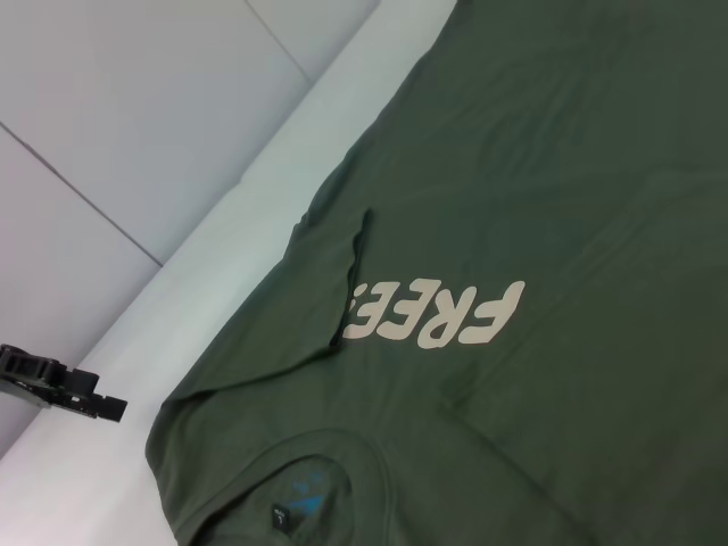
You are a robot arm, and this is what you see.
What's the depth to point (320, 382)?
roughly 47.4 cm
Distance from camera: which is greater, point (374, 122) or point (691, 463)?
point (374, 122)
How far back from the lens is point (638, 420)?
roughly 29.5 cm
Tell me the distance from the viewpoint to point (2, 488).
roughly 74.1 cm
